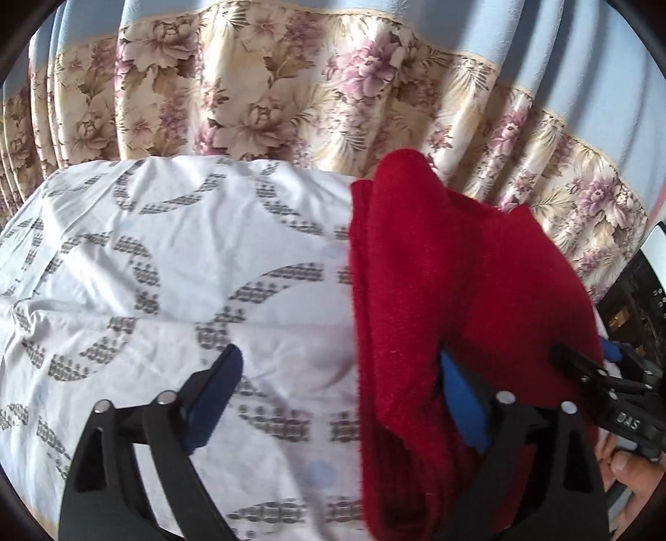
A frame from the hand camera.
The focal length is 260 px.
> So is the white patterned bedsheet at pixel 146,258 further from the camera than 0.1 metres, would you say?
Yes.
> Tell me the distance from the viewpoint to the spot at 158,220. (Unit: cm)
19.7
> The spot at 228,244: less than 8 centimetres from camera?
No.
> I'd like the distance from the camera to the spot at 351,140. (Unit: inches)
15.4
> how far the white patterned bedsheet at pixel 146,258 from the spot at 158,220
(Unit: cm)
4.9
